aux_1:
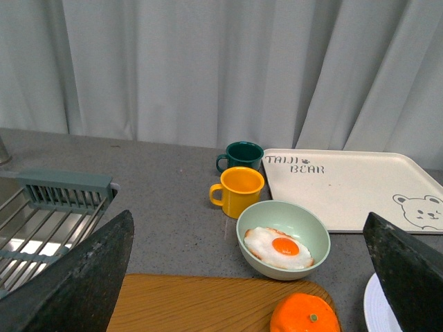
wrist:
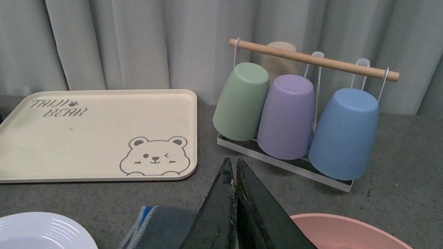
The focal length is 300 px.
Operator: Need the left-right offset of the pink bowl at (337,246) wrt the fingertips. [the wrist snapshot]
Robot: Right: 129 mm
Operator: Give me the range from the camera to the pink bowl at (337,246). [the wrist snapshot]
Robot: 301 mm
